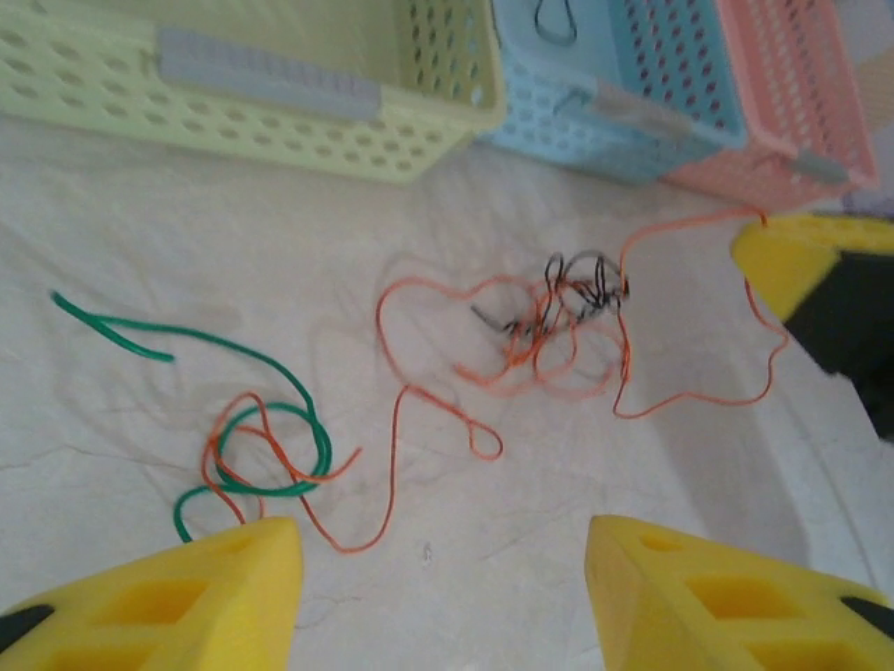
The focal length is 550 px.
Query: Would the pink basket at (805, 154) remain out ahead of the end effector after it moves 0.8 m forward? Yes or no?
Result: no
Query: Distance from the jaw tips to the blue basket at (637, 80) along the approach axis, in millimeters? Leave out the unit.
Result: 412
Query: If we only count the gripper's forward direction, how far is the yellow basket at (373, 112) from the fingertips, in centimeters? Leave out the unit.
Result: 16.6
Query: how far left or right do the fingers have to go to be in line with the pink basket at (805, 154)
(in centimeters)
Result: 27.0 right
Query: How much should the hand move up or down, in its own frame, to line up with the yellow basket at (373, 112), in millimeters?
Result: 57 up
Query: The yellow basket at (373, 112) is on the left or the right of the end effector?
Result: left
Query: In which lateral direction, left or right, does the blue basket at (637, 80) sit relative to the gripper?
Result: right
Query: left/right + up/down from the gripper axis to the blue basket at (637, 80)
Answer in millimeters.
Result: 159 right; 66 up
